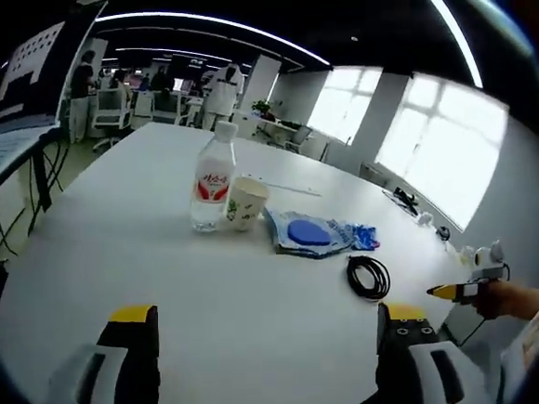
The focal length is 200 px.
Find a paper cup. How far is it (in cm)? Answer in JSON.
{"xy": [243, 202], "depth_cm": 31.3}
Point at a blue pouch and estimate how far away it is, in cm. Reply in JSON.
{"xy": [310, 232], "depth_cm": 41.1}
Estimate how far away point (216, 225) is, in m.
0.32
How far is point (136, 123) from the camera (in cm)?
251.5
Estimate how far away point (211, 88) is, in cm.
219.2
